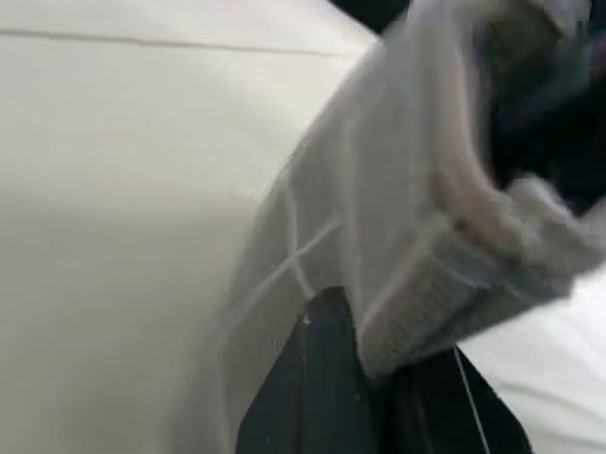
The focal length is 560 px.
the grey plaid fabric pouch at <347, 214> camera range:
8.9 centimeters.
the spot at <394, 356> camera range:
6.7 centimeters.
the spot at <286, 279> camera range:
11.4 centimeters.
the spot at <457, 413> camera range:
6.1 centimeters.
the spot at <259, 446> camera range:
5.9 centimeters.
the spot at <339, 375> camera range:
6.3 centimeters.
